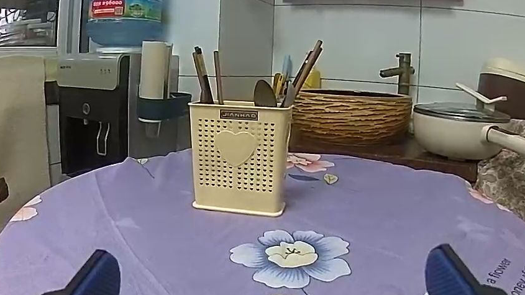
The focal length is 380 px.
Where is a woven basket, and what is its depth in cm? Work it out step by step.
Pixel: (345, 117)
Endpoints: (350, 143), (353, 91)
Size in the image = sqrt((353 - 350)^2 + (143 - 91)^2) = 52 px
Real size: about 14.8 cm
Depth = focal length * real size / size in the image = 380 * 14.8 / 52 = 108.2 cm
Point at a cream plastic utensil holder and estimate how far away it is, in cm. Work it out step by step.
Pixel: (238, 140)
Endpoints: (192, 153), (286, 161)
Size in the image = sqrt((286 - 192)^2 + (161 - 153)^2) = 94 px
Real size: about 13.6 cm
Depth = focal length * real size / size in the image = 380 * 13.6 / 94 = 55.0 cm
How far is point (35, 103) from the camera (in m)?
1.086
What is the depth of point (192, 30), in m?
1.226
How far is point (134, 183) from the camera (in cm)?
64.6
